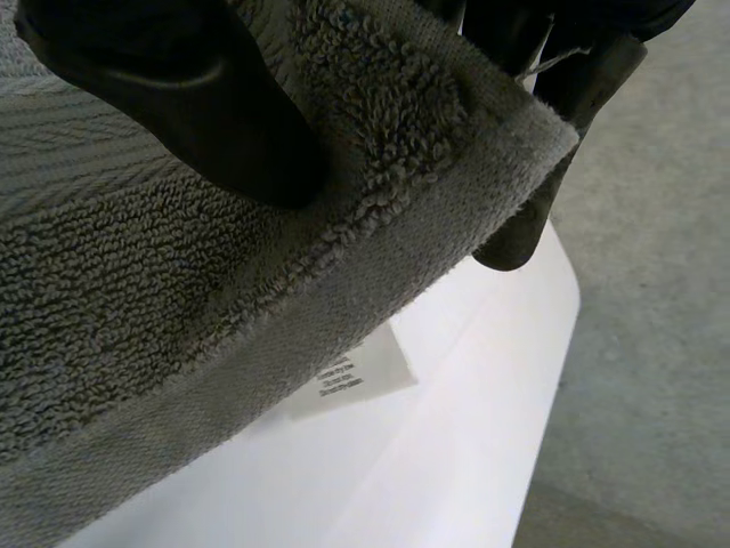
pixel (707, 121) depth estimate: 47.7 cm
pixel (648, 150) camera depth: 51.7 cm
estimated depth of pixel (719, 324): 55.9 cm
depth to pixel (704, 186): 50.4 cm
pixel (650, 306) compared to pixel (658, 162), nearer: Pixel (658, 162)
